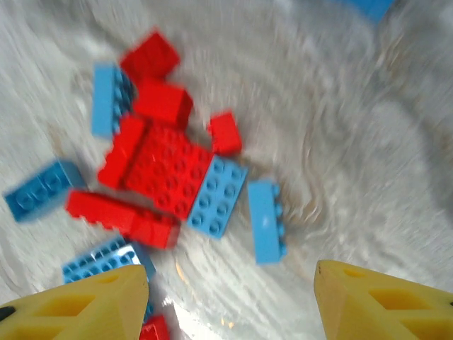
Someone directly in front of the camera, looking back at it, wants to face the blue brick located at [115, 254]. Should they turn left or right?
Right

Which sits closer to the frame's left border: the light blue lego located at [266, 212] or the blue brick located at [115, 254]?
The blue brick

